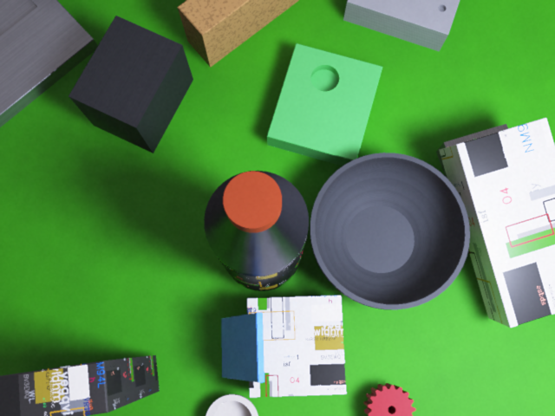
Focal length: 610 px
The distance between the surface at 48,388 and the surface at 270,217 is 153 mm.
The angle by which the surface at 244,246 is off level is 64 degrees.
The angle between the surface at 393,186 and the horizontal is 43 degrees.
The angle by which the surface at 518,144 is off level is 13 degrees.
